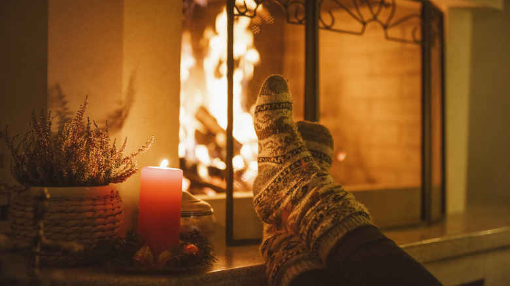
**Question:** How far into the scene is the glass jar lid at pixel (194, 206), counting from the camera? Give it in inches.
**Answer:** ~48.2 inches

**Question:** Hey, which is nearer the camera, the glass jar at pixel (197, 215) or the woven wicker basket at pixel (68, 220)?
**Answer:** The woven wicker basket

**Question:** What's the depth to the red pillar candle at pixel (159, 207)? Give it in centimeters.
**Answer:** ~108.8 centimeters

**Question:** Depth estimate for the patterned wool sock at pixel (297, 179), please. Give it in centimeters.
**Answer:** ~111.6 centimeters

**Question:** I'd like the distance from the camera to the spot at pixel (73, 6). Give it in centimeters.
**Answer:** ~119.2 centimeters

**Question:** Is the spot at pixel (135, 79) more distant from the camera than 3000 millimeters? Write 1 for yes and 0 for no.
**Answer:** 0

